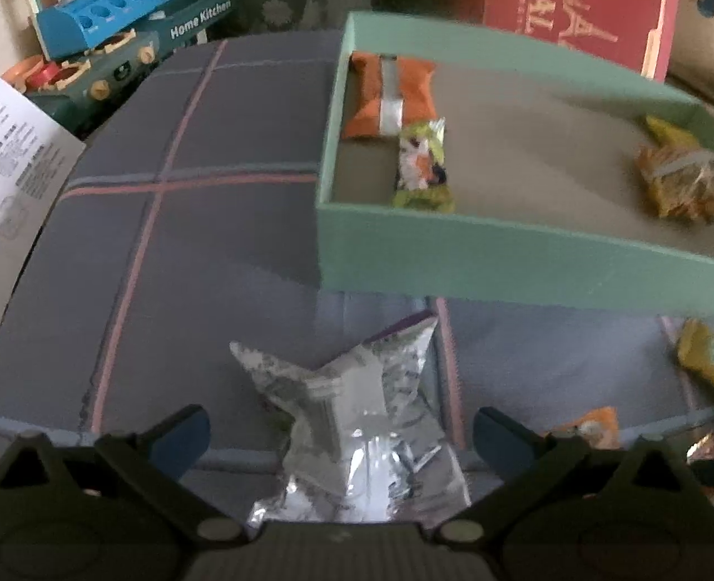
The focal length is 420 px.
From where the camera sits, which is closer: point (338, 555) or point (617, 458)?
point (338, 555)

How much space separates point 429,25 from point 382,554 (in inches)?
14.19

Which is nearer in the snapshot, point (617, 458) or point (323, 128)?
point (617, 458)

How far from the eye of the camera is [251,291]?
0.670ft

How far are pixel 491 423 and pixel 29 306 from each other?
0.821ft

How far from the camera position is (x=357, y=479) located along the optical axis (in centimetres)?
12.5

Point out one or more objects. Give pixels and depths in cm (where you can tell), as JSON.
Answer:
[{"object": "yellow-orange bag", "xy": [685, 183]}, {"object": "green-and-white bar", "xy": [420, 166], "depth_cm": 21.3}, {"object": "green tray", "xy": [529, 263], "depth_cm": 17.9}, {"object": "orange packet", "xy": [387, 97], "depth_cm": 26.5}, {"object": "red box", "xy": [574, 2], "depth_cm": 40.8}, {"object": "silver foil snack bag", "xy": [357, 403]}]

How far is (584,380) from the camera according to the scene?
0.185 meters

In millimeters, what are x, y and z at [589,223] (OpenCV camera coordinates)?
(154, -45, 241)

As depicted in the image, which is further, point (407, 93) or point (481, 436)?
point (407, 93)

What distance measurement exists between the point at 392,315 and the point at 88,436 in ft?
0.522

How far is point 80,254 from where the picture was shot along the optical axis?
21.3 cm

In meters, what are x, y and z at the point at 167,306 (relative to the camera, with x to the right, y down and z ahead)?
(-0.097, 0.007, 0.197)

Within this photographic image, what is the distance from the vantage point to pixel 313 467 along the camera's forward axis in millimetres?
129

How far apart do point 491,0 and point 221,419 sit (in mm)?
573

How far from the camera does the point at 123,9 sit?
1.635 feet

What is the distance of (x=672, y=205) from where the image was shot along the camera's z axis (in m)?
0.236

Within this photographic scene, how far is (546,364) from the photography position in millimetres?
189
